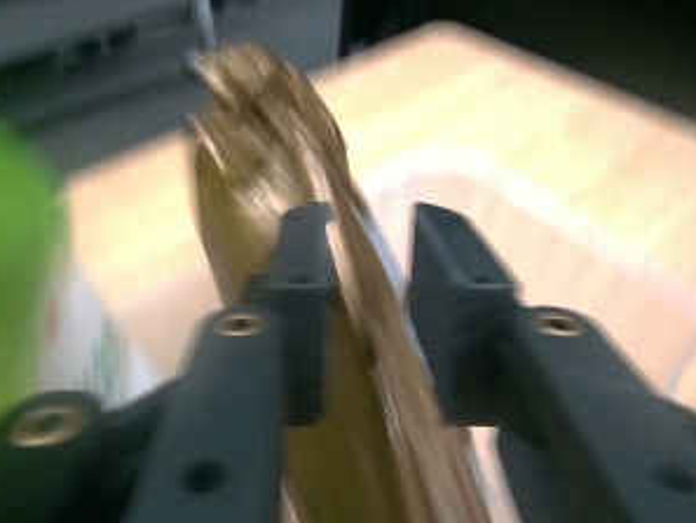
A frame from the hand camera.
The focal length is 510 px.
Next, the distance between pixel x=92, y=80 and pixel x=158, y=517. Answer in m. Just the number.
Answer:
2.02
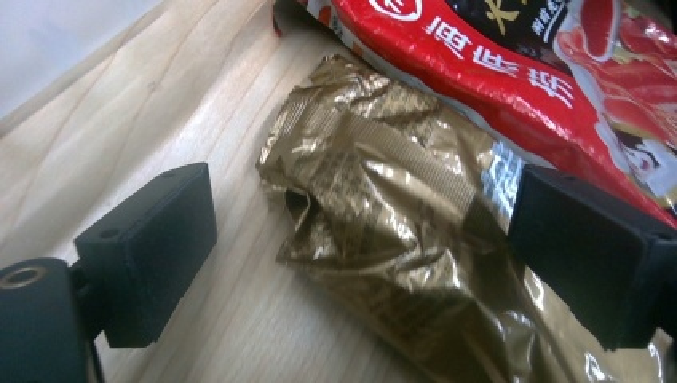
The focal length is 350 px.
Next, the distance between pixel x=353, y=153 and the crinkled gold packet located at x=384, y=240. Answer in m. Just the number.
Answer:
0.02
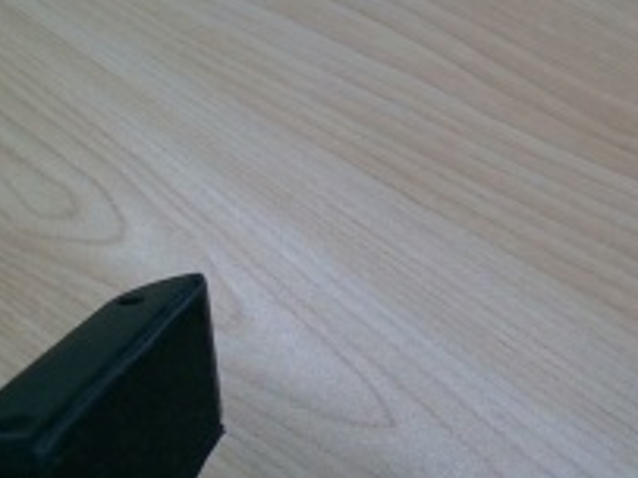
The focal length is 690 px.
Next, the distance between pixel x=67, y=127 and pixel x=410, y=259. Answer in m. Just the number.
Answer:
0.10
